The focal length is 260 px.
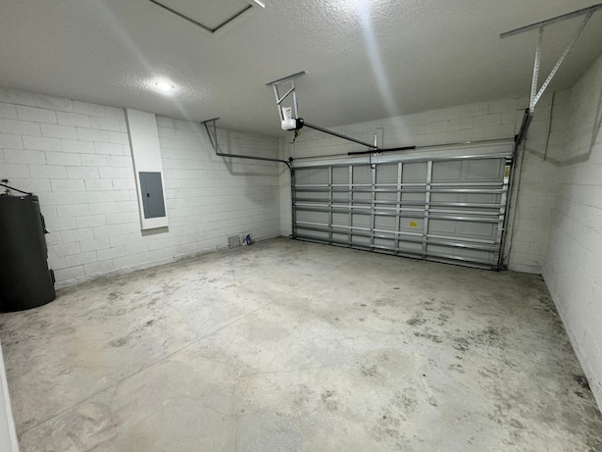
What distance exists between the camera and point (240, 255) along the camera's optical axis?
16.1ft

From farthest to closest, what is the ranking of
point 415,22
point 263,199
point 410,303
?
1. point 263,199
2. point 410,303
3. point 415,22

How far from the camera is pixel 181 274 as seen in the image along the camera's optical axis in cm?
392

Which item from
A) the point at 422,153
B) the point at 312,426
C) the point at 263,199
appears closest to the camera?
the point at 312,426

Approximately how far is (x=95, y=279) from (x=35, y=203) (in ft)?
4.30

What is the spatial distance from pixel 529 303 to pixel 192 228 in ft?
16.5

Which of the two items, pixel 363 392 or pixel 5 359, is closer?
pixel 363 392

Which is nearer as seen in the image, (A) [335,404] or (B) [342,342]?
(A) [335,404]

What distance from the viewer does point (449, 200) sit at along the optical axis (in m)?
4.19

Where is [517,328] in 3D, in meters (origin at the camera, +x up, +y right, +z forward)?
(-0.93, 1.94, 2.28)

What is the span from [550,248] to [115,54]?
5.21m

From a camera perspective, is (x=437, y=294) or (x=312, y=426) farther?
(x=437, y=294)

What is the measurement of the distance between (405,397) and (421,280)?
2.14 meters

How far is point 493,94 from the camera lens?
341 cm

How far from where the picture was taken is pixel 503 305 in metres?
2.72

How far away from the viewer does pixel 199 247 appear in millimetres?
5003

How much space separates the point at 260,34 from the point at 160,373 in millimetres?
2618

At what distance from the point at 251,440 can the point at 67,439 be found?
38.7 inches

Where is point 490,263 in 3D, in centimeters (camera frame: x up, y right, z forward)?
(-57, 291, 391)

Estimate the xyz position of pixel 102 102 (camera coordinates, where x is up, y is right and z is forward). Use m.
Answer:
(1.68, -2.69, 3.55)

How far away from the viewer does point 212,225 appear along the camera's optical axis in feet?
16.9

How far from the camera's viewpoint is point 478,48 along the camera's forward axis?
7.33 feet

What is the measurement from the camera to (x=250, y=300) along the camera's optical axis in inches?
117
